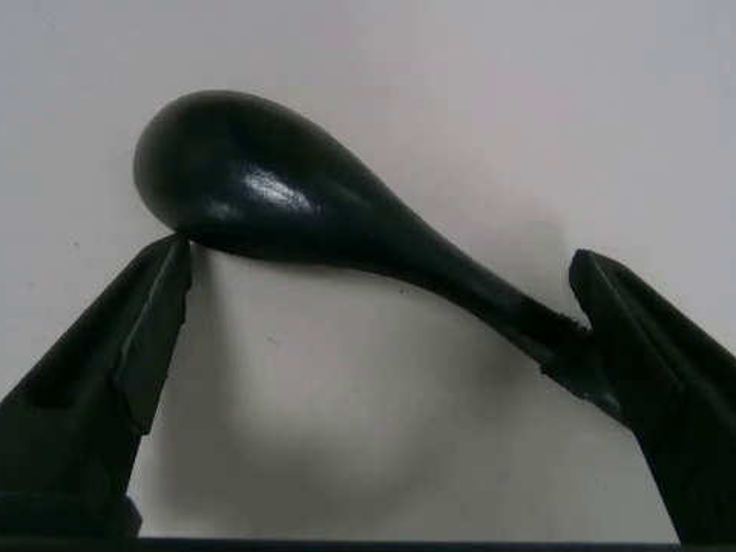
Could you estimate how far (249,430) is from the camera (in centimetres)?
12.6

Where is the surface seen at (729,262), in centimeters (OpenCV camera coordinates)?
(10.2, -0.4, 14.3)

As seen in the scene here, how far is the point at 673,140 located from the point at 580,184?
0.104 feet

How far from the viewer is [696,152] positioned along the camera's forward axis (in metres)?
0.14

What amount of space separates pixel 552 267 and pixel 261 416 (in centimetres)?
8.8

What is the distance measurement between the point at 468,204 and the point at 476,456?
0.07 meters

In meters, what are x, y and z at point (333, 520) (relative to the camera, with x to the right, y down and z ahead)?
(-0.009, 0.063, 0.127)

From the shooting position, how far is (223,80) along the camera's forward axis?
133 mm

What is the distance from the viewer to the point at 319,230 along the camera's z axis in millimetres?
107

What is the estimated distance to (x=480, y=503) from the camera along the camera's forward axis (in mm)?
131

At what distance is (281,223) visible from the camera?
10.7cm

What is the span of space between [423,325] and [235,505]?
2.61 inches

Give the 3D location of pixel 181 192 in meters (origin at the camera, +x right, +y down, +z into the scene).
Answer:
(-0.041, -0.018, 0.106)

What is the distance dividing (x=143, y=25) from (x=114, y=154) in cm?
3.8

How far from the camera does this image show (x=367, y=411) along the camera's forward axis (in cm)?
12.9

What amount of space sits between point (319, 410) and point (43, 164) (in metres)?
0.09

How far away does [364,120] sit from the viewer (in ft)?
0.45

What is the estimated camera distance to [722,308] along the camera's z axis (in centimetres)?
14.2
